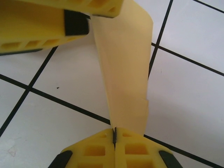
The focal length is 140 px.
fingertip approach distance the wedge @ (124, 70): 65 mm
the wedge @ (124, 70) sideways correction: 10 mm to the right
